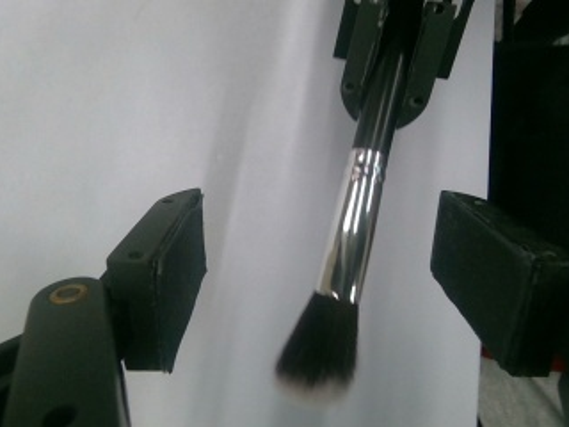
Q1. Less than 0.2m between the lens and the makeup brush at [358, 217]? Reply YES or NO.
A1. YES

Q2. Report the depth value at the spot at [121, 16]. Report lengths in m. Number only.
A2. 0.185

